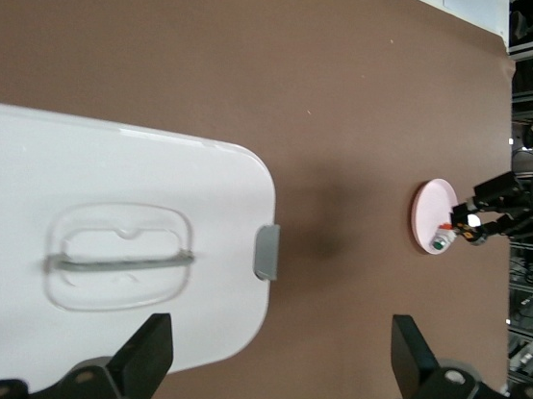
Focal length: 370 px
Prompt: How far do the fingertips need to slide left or right to match up with the box at (x=120, y=248)?
Response: left: 15.6 centimeters

Prompt: How much further along its pointing direction must the tool tip go to reach the level of the box at (x=120, y=248)?
Response: 17.0 centimeters

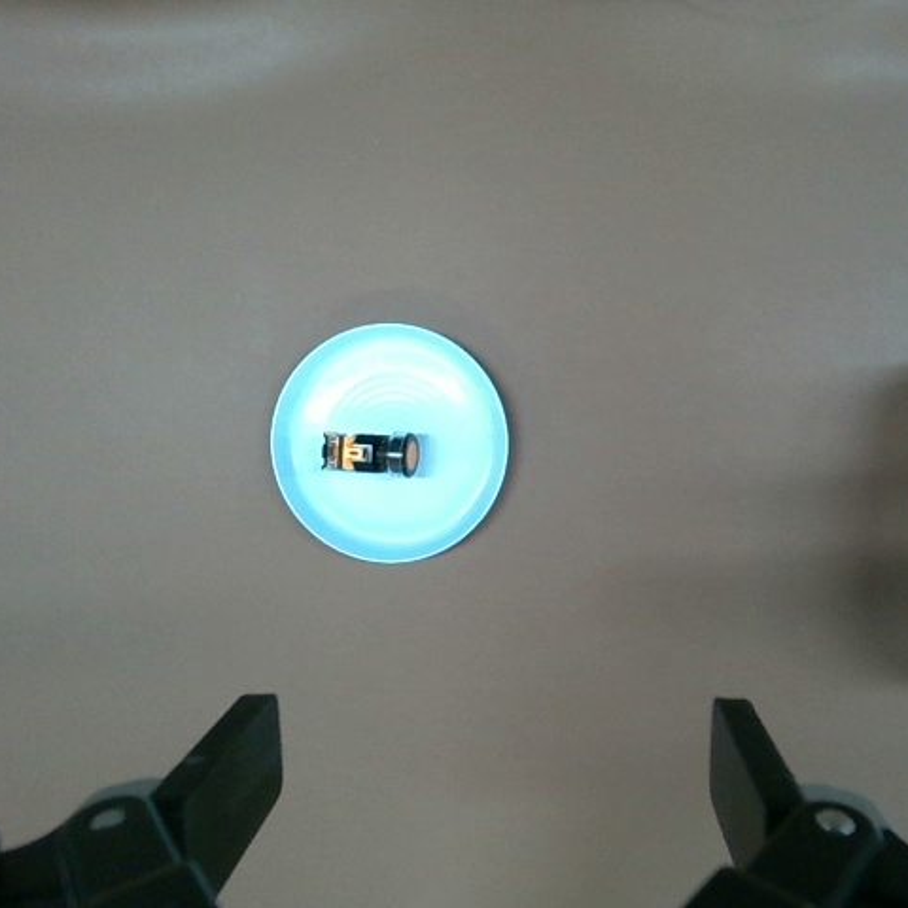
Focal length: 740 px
Prompt: How far do the fingertips need to slide left or right to match up with the light blue plate at (x=386, y=528)?
Response: left: 11.4 centimeters

Prompt: How much further along its pointing direction must the tool tip go to reach the level of the light blue plate at (x=386, y=528)?
Response: 42.3 centimeters

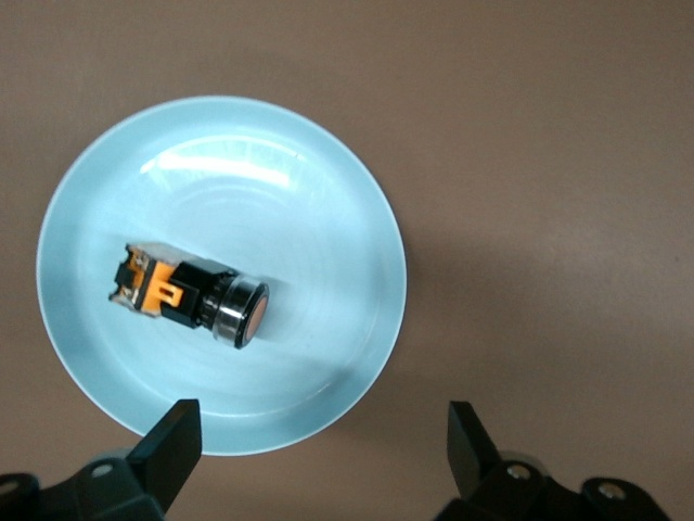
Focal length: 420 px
Prompt: How far do the fingertips need to slide left or right to match up with the plate at (x=313, y=194)?
Response: left: 0.9 centimeters

Prompt: How much further along its pointing direction must the tool tip go to reach the level of the plate at (x=313, y=194)?
Response: 6.9 centimeters

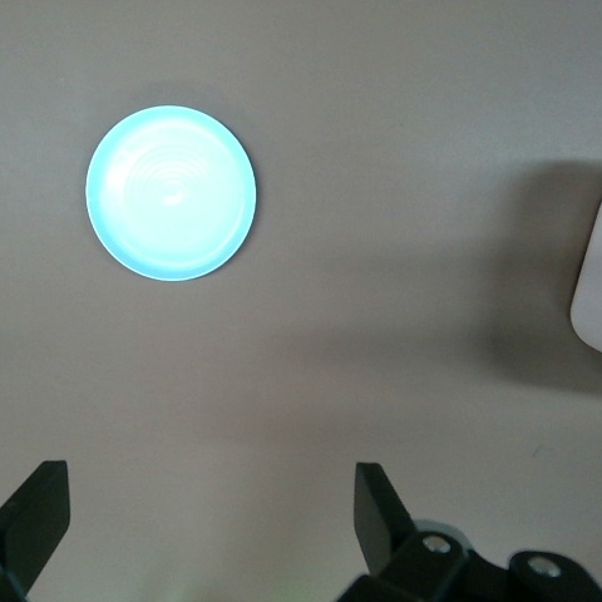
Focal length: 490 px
Prompt: How far do the fingertips need to slide left or right to match up with the light blue plate at (x=172, y=191)?
Response: left: 6.8 centimeters

Prompt: How much further along its pointing direction must the tool tip go to reach the level of the light blue plate at (x=172, y=191)?
Response: 39.2 centimeters

